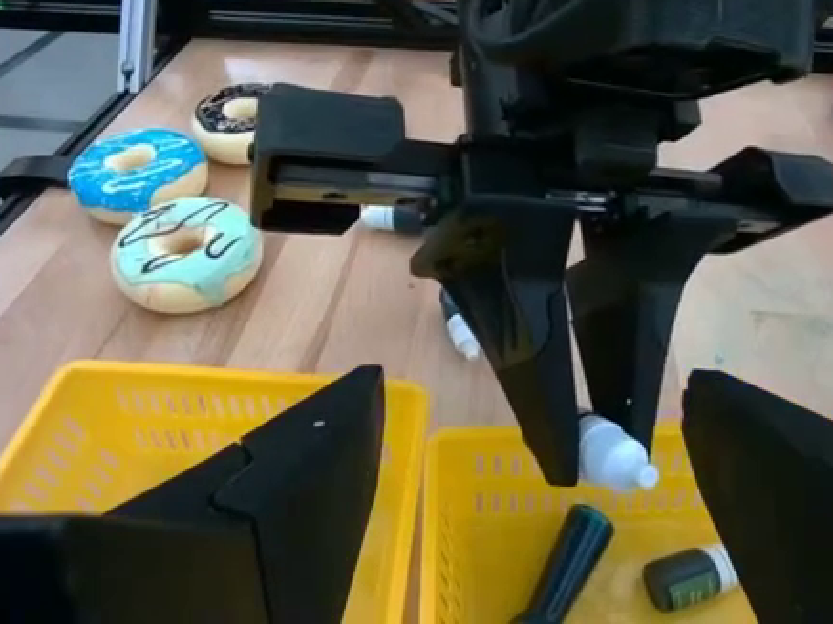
What is the projected distance from the fingertips to the yellow basket at pixel (127, 422) along the approach direction? (Unit: centimetres) A rough figure will do. Tell me briefly. Still 13 centimetres.
how far is the yellow basket at pixel (127, 422) off the gripper centerline, left or right? (Unit: centimetres) A rough figure will do. Tell me briefly. About 16 centimetres left.
